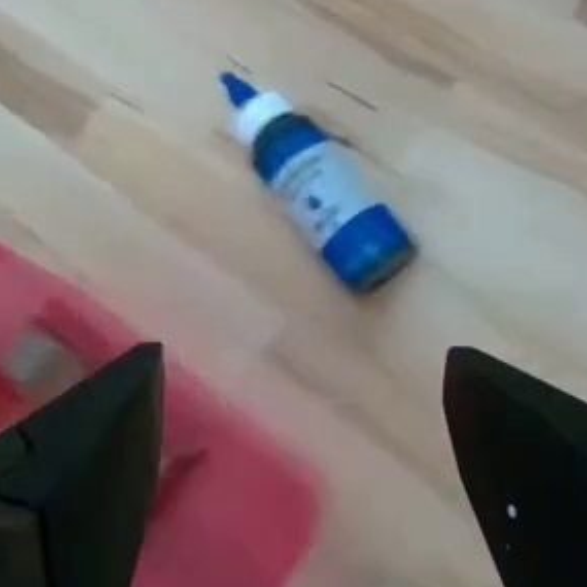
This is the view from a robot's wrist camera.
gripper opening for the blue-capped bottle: 3.4 cm
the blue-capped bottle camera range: 27.0 cm
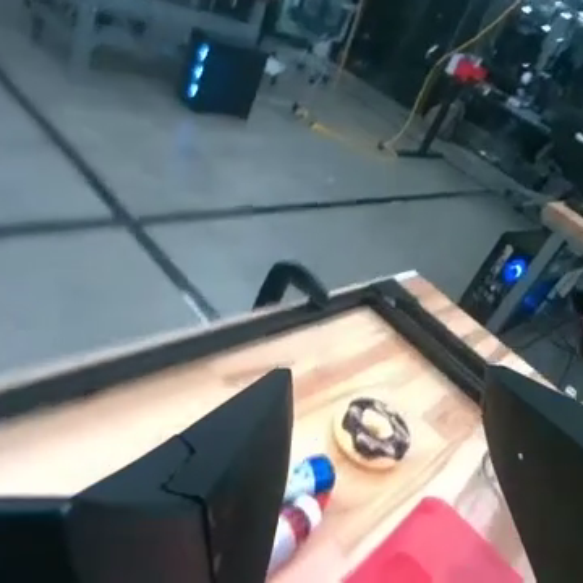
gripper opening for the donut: 7.6 cm
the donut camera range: 55.3 cm
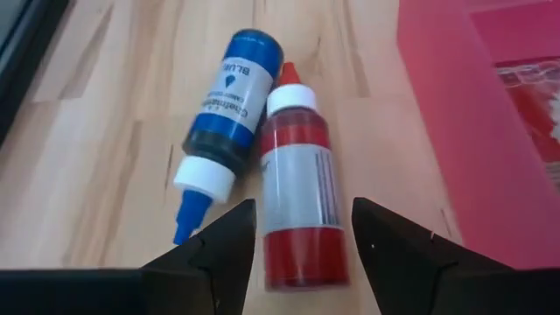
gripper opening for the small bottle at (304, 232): 3.1 cm
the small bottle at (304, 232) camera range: 10.8 cm
